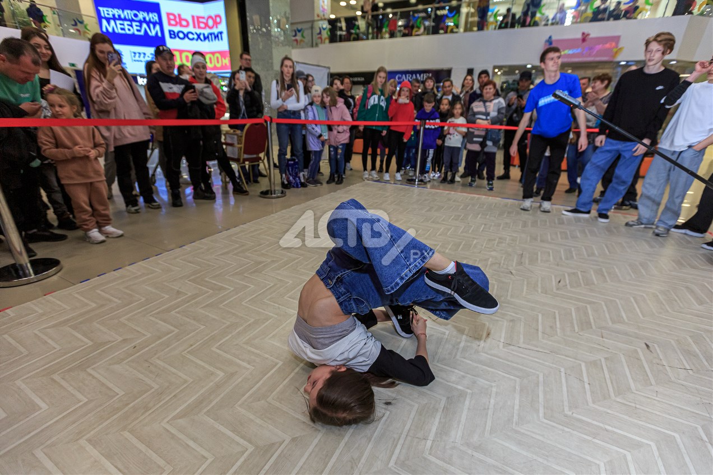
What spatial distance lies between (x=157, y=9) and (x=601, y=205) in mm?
11638

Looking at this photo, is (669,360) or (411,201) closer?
(669,360)

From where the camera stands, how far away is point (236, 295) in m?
2.40

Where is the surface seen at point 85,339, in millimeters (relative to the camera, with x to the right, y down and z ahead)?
(-1540, 578, 1932)

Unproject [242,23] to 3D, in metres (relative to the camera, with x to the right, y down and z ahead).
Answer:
(-4.82, -9.03, 14.35)

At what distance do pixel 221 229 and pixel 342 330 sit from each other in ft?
8.64

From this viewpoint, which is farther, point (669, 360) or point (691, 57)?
point (691, 57)

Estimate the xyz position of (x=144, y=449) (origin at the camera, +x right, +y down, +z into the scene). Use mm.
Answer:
(-830, 830, 1330)

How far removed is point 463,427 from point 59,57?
360 inches

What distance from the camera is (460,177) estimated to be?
7004 millimetres

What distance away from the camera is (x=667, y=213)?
12.6ft

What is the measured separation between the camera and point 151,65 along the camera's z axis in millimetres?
5125

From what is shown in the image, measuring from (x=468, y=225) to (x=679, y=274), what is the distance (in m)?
1.85

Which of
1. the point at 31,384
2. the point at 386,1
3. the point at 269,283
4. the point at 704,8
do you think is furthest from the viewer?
the point at 386,1

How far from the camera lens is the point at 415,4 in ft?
56.6

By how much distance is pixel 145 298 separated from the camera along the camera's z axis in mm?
2332

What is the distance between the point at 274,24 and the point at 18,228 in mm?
10786

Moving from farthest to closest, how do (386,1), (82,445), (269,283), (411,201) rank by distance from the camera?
(386,1)
(411,201)
(269,283)
(82,445)

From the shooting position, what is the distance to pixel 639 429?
145 centimetres

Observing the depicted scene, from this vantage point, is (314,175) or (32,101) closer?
(32,101)

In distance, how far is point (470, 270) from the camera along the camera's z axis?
177 cm

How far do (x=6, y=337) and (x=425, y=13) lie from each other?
46.4 feet

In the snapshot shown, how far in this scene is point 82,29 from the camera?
761 centimetres
